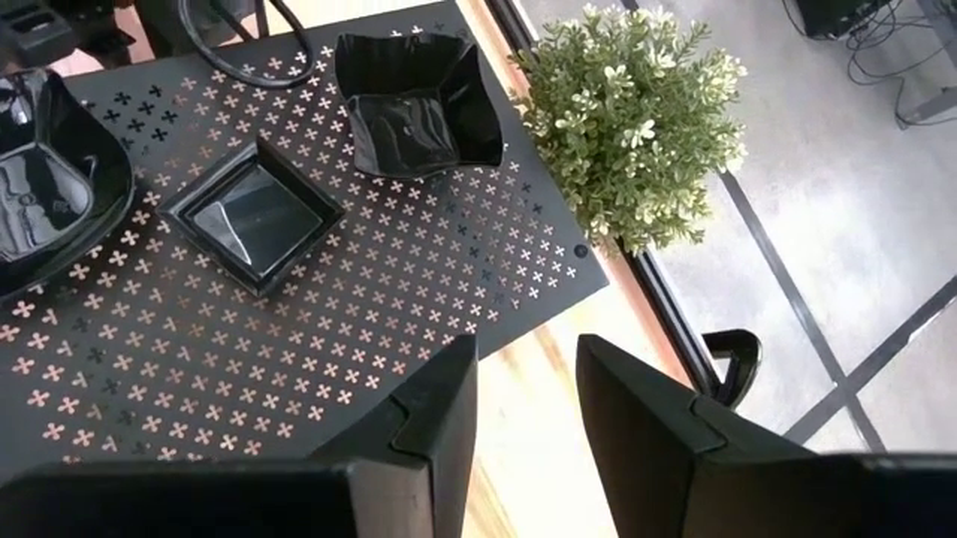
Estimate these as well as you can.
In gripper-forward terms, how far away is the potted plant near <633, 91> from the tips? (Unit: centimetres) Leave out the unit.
25.3

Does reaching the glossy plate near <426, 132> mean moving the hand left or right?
left

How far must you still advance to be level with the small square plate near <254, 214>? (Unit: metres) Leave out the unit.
0.149

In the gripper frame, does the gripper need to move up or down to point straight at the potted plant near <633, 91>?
up

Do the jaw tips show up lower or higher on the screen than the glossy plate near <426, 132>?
Lower.

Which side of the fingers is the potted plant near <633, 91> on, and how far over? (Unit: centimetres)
8.8 right

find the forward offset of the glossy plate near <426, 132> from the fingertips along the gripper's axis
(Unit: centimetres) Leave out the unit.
22.2

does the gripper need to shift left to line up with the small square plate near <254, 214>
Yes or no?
Yes.

